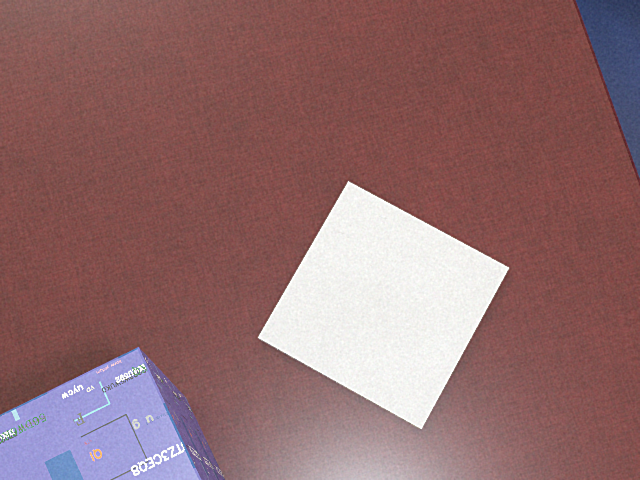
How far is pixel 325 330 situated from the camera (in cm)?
68.7

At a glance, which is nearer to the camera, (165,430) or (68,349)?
(165,430)

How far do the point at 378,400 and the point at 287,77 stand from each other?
0.178 meters

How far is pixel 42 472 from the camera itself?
512 millimetres

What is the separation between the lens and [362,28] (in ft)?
2.391

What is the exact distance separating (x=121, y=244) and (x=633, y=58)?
798mm

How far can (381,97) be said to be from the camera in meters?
0.720

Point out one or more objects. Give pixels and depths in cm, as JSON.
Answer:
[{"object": "tile", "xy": [384, 304], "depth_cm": 69.0}]

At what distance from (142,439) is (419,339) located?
0.209m

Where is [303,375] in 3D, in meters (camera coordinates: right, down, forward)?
(-0.008, 0.068, 0.687)

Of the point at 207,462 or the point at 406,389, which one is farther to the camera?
the point at 406,389

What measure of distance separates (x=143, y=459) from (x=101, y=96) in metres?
0.267

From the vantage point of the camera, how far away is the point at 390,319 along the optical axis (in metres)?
0.688

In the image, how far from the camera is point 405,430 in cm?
67.9

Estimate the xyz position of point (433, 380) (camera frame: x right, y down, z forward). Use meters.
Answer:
(0.057, 0.070, 0.680)

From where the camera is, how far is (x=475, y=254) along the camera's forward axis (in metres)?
0.695

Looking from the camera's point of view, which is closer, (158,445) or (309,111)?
(158,445)

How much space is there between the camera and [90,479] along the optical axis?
1.677 ft
